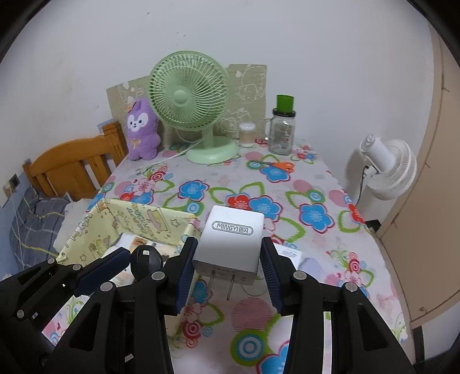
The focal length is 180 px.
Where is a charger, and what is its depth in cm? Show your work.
Pixel: (233, 239)
Endpoints: (196, 248), (259, 259)
Apparent size = sqrt((259 - 196)**2 + (259 - 248)**2) = 64 px
Real size ~ 3.8 cm
Depth = focal length * real size / apparent size = 180 * 3.8 / 64 = 10.7 cm
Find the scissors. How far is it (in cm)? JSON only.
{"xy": [280, 165], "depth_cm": 48.6}
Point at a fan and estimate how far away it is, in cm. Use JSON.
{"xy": [188, 95], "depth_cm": 34.1}
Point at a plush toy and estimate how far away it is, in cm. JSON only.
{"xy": [142, 129], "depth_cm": 50.4}
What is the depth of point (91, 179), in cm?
71.7
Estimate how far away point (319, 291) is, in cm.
6.3
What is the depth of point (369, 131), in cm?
58.9
